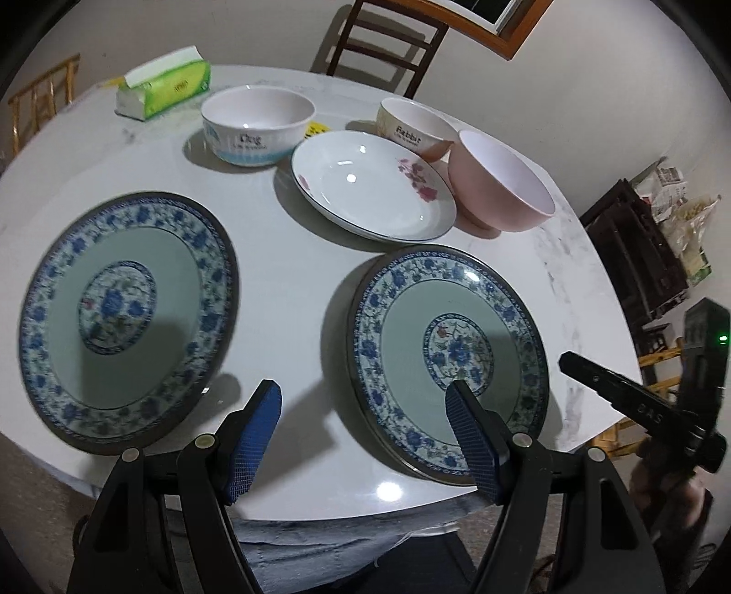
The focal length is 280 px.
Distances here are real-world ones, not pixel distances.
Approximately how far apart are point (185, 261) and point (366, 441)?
0.177 metres

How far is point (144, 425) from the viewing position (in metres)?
0.110

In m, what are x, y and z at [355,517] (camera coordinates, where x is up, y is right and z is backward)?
(-0.131, -0.006, -0.144)

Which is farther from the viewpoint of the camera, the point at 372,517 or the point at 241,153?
the point at 241,153

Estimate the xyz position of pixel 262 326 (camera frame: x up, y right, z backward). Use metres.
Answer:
(-0.011, -0.068, -0.180)

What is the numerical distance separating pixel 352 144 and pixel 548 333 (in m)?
0.317

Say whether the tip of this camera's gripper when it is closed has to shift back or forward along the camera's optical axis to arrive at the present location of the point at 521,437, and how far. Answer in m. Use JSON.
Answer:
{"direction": "back", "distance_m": 0.060}

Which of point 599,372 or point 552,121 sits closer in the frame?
point 599,372

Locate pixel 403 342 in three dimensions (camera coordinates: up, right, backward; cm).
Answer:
(-2.3, 2.9, -20.3)

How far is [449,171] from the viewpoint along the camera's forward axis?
289mm

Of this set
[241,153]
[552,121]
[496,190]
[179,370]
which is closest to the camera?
[179,370]

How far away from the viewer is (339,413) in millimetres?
171

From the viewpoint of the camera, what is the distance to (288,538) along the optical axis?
14.2cm

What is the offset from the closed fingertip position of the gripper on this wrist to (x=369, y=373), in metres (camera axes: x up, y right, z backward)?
(-0.004, 0.004, -0.045)

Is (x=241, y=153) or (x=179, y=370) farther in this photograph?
(x=241, y=153)

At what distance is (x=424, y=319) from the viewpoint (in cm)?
22.0

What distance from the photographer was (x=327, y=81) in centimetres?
42.6

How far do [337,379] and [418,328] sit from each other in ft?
0.245

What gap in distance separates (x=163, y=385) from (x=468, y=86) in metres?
1.416

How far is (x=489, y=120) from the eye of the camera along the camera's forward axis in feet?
3.452

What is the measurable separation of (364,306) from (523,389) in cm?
16.3

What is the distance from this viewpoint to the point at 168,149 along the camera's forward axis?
0.727ft

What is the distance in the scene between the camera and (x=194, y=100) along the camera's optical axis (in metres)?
0.281

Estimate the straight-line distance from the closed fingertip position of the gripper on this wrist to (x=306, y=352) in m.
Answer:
0.065

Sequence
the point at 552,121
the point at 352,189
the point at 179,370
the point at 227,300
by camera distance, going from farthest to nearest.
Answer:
the point at 552,121, the point at 352,189, the point at 227,300, the point at 179,370

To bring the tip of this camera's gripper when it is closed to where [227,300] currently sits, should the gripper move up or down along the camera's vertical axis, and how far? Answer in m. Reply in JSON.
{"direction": "up", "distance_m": 0.041}

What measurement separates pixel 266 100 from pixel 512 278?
35.5 cm
